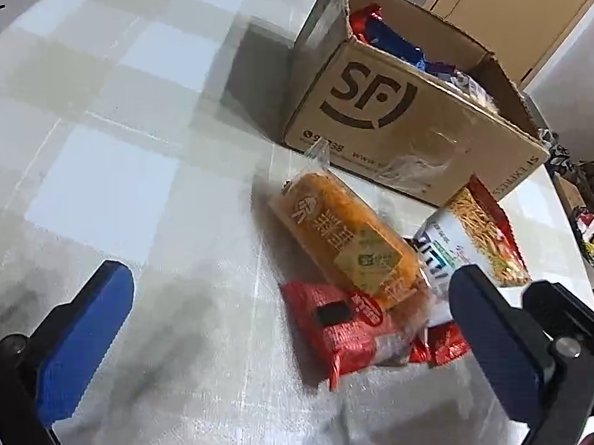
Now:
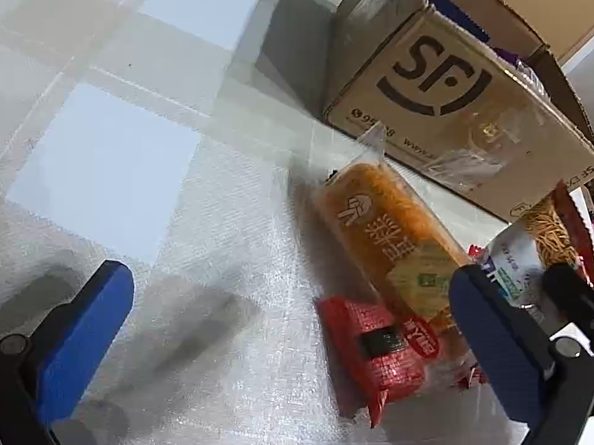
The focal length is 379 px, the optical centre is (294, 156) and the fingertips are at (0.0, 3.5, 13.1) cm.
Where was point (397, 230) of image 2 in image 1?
[338, 222]
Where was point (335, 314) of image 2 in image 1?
[295, 294]
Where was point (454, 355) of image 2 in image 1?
[401, 325]
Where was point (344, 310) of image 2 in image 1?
[301, 290]
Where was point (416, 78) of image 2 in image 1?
[351, 98]
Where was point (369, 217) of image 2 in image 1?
[315, 214]
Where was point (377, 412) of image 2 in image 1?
[333, 374]
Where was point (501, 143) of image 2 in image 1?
[440, 146]
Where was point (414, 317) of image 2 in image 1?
[359, 292]
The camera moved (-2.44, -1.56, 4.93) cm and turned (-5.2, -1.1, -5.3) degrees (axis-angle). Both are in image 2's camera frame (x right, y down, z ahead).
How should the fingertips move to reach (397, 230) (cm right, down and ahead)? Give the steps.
In image 1: (338, 222)
Lens distortion: small
Corrected for the turn = (338, 222) rotated by (5.2, 1.1, 5.3) degrees = (340, 191)
Disparity in x = 340 − 397 = -57 px
Pixels from centre = 340 − 294 = 46 px
Depth = (focal length × move right − pixels from centre × move ahead) / disparity = (379 × (-2.44) − 46 × 4.93) / (-57) = (-924.76 − 226.78) / (-57) = -1151.54 / (-57) = 20.2 cm
Right of the camera ≈ 5.7 cm
Down from the camera ≈ 4.1 cm
Offset = (right, down, depth) − fingertips = (5.7, 4.1, 20.2) − (0.0, 3.5, 13.1) = (5.7, 0.6, 7.1) cm
Between the fingers? no
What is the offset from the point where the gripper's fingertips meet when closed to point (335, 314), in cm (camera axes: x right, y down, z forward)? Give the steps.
In image 1: (295, 294)
Lens distortion: small
Corrected for the turn = (295, 294) rotated by (5.2, 1.1, 5.3) degrees = (291, 256)
Disparity in y = 256 − 314 = -58 px
Pixels from centre = 256 − 156 = 100 px
Depth = (focal length × move down − pixels from centre × move ahead) / disparity = (379 × (-1.56) − 100 × 4.93) / (-58) = (-591.24 − 493) / (-58) = -1084.24 / (-58) = 18.7 cm
Right of the camera ≈ 2.2 cm
Down from the camera ≈ 8.3 cm
Offset = (right, down, depth) − fingertips = (2.2, 8.3, 18.7) − (0.0, 3.5, 13.1) = (2.2, 4.8, 5.6) cm
Between the fingers? no
